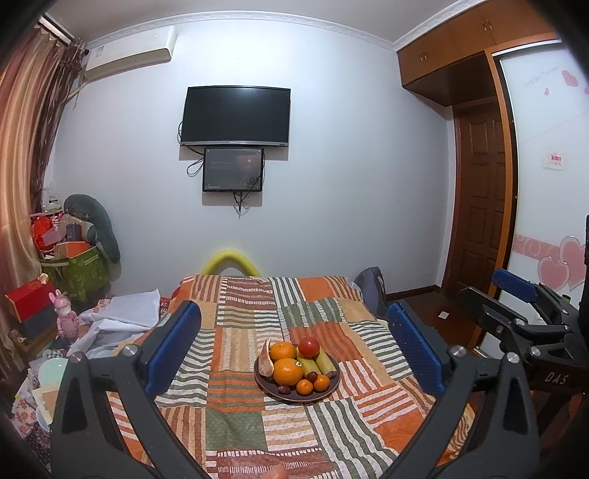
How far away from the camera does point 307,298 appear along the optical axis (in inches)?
31.19

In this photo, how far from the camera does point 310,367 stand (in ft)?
1.436

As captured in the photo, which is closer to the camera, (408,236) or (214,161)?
(214,161)

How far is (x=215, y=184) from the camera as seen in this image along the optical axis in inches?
53.91

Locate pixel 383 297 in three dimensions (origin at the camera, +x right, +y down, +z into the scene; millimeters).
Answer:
(697, 470, 1652)

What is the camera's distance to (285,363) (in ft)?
1.375

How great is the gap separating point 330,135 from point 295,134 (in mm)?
273

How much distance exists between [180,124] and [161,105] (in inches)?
9.59

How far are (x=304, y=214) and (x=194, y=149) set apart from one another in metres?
0.913

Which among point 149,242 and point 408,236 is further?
point 408,236

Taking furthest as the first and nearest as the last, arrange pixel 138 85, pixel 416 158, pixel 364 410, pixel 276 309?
pixel 416 158, pixel 138 85, pixel 276 309, pixel 364 410

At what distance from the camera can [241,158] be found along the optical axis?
137.5cm

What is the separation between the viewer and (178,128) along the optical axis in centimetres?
129.7

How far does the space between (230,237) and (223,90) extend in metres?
1.038

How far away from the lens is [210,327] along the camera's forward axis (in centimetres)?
59.5

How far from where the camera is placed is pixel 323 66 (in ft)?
4.666

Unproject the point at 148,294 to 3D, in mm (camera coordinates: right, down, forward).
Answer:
(-700, 269, 889)

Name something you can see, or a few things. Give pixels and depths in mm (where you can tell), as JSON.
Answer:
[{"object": "red apple", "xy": [308, 346], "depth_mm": 466}, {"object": "TV", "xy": [236, 116], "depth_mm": 1314}, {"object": "green bag", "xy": [77, 273]}, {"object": "dark round plate", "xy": [295, 396], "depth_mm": 378}, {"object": "patchwork-covered table", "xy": [239, 424], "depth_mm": 299}, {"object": "wooden door", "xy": [482, 206], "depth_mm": 1529}]
